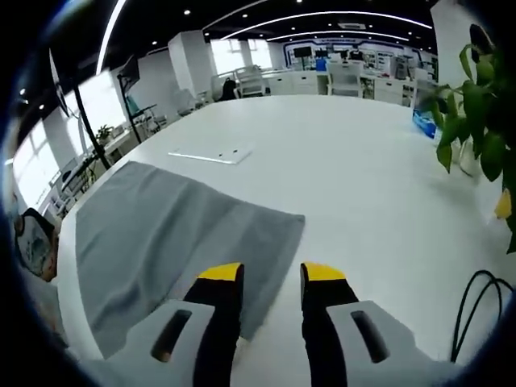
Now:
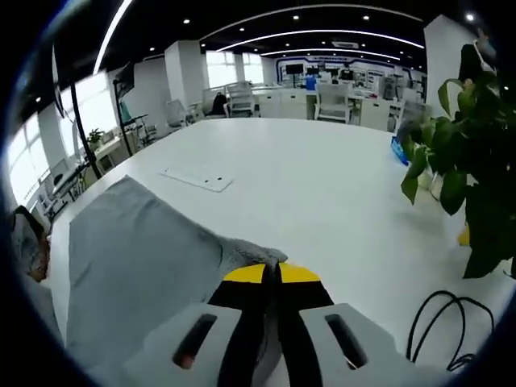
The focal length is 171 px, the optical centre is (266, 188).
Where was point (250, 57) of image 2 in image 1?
[256, 43]
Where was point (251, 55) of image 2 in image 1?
[257, 40]
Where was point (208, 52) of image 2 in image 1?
[213, 41]
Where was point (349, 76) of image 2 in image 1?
[359, 57]
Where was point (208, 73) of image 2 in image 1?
[215, 61]
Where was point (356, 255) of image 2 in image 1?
[394, 227]
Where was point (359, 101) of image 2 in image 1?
[371, 81]
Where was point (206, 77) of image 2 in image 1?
[213, 65]
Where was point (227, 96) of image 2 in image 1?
[237, 81]
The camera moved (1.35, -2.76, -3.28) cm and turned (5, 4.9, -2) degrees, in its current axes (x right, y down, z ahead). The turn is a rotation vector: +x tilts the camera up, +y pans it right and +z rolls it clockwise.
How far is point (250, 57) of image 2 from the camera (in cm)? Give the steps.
Same point in image 1: (256, 43)
Lens distortion: too large to triangulate
Estimated depth ≈ 555.2 cm
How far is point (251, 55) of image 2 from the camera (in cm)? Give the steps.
Same point in image 1: (257, 40)
Lens distortion: too large to triangulate
Estimated depth ≈ 558.2 cm
